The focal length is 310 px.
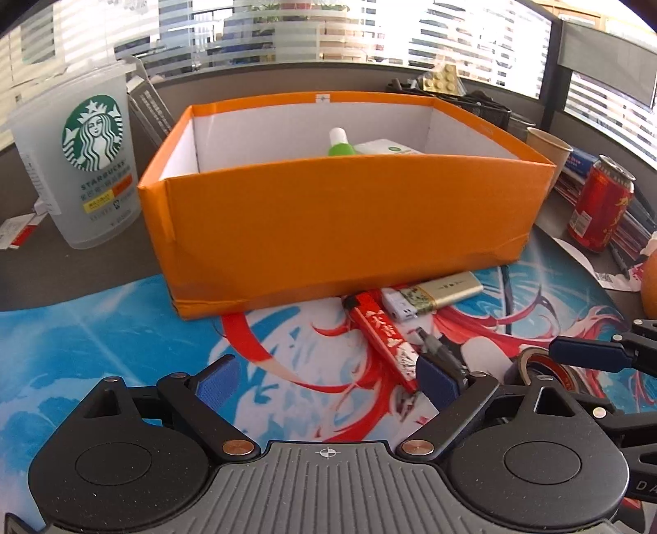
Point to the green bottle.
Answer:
(340,143)

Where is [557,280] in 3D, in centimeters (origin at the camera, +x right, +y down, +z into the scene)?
(22.1, -0.2, 23.6)

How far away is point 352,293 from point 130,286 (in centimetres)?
18.0

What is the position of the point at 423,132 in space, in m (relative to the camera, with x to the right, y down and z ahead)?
(0.118, -0.188, 0.339)

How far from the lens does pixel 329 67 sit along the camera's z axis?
1.171 feet

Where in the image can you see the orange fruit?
[649, 283]

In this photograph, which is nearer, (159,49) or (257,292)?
(257,292)

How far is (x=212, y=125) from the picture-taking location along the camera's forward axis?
271 millimetres

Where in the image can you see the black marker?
[435,349]

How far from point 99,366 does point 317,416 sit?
0.501 ft

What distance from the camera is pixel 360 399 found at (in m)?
0.162

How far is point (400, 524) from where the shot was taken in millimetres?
36

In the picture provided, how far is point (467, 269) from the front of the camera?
229mm

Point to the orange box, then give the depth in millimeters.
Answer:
[328, 214], 160 millimeters

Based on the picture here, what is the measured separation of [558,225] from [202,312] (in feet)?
1.356

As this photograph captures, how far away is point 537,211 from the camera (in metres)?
0.206

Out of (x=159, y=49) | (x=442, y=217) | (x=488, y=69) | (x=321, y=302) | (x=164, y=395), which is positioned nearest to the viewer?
(x=164, y=395)

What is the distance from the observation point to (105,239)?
0.853 ft

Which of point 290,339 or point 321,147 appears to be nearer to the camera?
point 290,339

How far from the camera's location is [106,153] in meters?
0.213

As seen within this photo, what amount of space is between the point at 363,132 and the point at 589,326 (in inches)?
12.32
